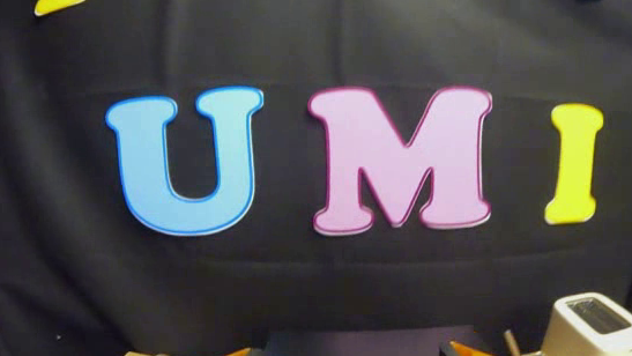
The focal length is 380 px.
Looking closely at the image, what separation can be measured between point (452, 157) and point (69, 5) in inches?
37.46

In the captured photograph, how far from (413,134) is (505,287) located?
46.1 cm

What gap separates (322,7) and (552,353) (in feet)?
2.995

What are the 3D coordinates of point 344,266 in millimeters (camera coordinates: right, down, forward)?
(57, 206, 751)

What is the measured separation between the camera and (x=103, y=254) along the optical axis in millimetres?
749

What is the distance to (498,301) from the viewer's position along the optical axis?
0.766 meters

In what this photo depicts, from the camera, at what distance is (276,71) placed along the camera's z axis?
27.35 inches

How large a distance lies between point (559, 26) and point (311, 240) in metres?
0.787

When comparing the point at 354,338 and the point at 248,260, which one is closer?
the point at 354,338

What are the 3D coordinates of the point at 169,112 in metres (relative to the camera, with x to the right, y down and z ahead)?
(-0.293, -0.149, 0.704)

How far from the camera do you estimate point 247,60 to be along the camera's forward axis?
2.266ft

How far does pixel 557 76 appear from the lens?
2.262 ft

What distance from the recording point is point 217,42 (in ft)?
2.241

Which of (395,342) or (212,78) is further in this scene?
(212,78)

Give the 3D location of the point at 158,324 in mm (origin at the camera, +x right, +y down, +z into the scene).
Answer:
(-379, 387, 778)

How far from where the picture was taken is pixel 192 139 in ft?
2.343

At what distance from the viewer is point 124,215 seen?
0.740 meters

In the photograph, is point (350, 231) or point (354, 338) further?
point (350, 231)

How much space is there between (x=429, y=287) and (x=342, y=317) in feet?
0.666

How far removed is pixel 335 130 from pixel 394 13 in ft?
0.970

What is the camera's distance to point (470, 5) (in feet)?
2.190
